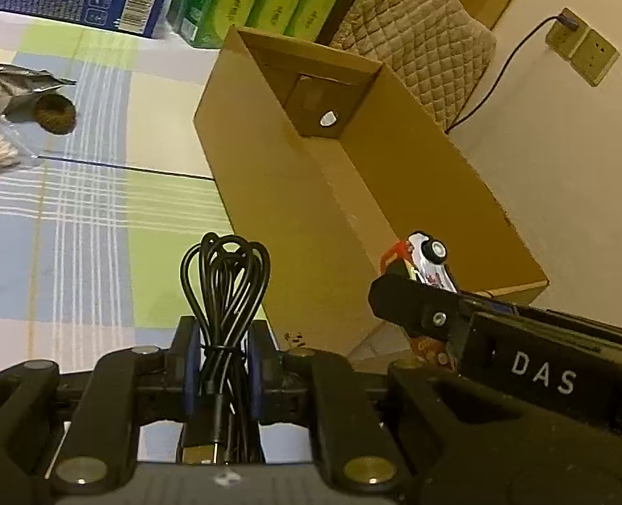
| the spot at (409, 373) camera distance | 3.8 in. |
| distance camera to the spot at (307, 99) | 22.0 in. |
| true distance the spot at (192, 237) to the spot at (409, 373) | 13.6 in. |
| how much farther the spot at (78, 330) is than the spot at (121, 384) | 8.8 in. |
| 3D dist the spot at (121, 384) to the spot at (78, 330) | 10.1 in. |
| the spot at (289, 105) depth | 21.7 in. |
